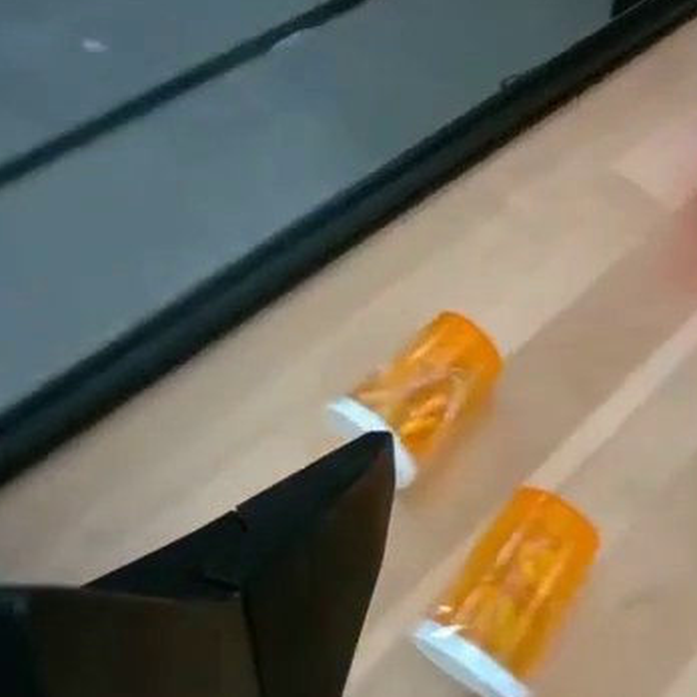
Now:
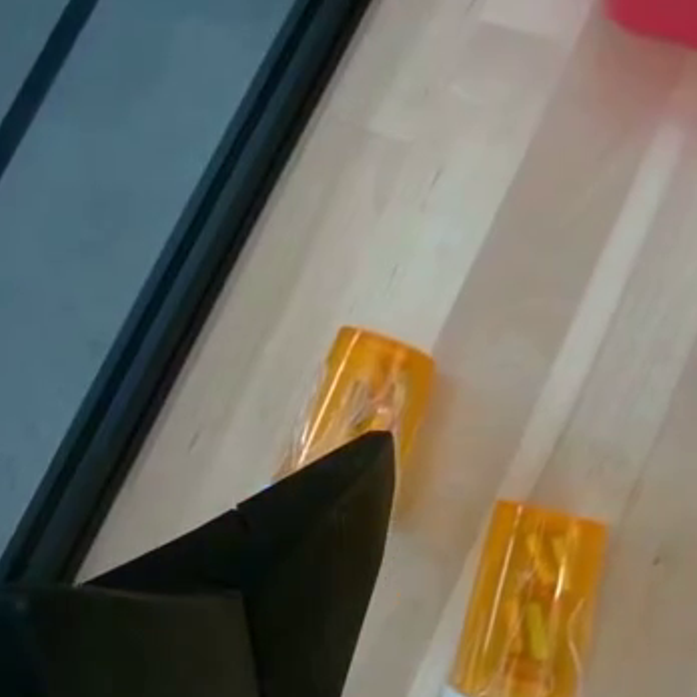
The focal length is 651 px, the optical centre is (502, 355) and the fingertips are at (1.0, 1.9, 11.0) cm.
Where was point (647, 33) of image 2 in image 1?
out of view
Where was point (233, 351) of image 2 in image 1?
[327, 306]
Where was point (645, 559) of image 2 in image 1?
[618, 600]
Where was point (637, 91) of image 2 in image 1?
out of view
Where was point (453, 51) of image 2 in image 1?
[584, 178]
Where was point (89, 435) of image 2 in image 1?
[168, 322]
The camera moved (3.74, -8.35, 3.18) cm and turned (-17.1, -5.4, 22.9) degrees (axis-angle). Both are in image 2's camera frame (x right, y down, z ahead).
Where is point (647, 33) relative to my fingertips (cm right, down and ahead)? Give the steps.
Same point in image 1: out of view, so can't triangulate
Depth by eye ≈ 27.1 cm
Right of the camera = (x − centre x) × depth ÷ focal length = (647 − 502) × 27.1 ÷ 651 = 6.0 cm
Down from the camera = (y − centre y) × depth ÷ focal length = (33 − 355) × 27.1 ÷ 651 = -13.4 cm
Offset = (right, down, depth) − fingertips = (6.0, -13.4, 27.1) − (1.0, 1.9, 11.0) = (5.0, -15.3, 16.1) cm
Between the fingers? no
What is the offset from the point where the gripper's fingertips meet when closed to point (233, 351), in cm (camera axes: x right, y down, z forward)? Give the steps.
Same point in image 1: (327, 306)
Lens distortion: small
With the camera's turn undone = (327, 306) rotated by (17.1, 5.4, -22.9) degrees = (338, 173)
Disparity in y = 173 − 351 = -178 px
Pixels from centre = 173 − 355 = -182 px
Depth = (focal length × move down − pixels from centre × move ahead) ÷ disparity = (651 × (-8.35) − (-182) × 3.18) ÷ (-178) = (-5435.85 − (-578.76)) ÷ (-178) = -4857.09 ÷ (-178) = 27.3 cm
Right of the camera = (x − centre x) × depth ÷ focal length = (233 − 502) × 27.3 ÷ 651 = -11.3 cm
Down from the camera = (y − centre y) × depth ÷ focal length = (351 − 355) × 27.3 ÷ 651 = -0.2 cm
Offset = (right, down, depth) − fingertips = (-11.3, -0.2, 27.3) − (1.0, 1.9, 11.0) = (-12.3, -2.1, 16.3) cm
Between the fingers? no
